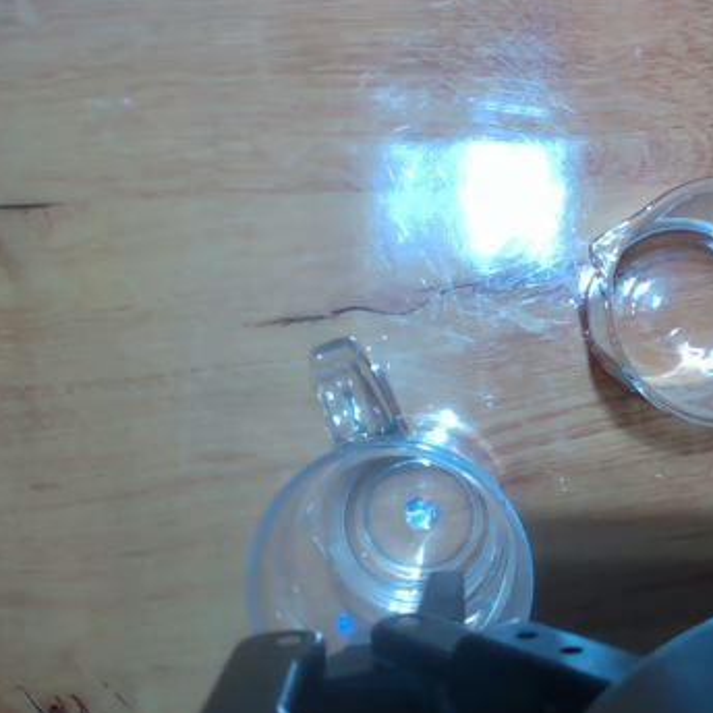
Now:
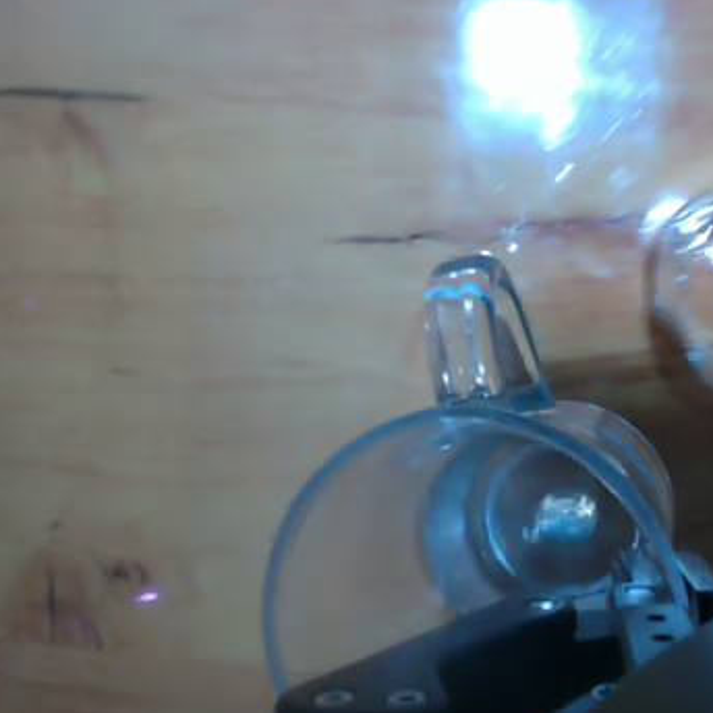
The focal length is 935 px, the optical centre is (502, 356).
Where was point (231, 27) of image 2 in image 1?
[133, 125]
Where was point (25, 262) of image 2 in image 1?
out of view
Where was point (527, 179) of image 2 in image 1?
[446, 242]
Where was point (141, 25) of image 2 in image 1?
[43, 132]
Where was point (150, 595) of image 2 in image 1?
out of view
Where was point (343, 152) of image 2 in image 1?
[256, 235]
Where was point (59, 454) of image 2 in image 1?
out of view
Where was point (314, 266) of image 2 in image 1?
[236, 354]
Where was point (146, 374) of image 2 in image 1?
[67, 487]
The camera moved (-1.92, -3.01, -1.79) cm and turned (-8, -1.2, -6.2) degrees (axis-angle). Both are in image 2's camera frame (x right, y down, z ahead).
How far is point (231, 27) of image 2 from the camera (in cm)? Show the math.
Same point in image 1: (133, 125)
Lens distortion: small
Corrected for the turn = (133, 125) rotated by (8, 1.2, 6.2) degrees = (173, -57)
Disparity in y = -57 − 27 = -84 px
Pixels from centre = -57 − 356 = -413 px
Depth = (focal length × move down − pixels from centre × move ahead) ÷ disparity = (935 × (-3.01) − (-413) × (-1.79)) ÷ (-84) = (-2814.35 − 739.27) ÷ (-84) = -3553.62 ÷ (-84) = 42.3 cm
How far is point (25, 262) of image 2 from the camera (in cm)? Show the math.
Same point in image 1: out of view, so can't triangulate
Depth ≈ 44.7 cm
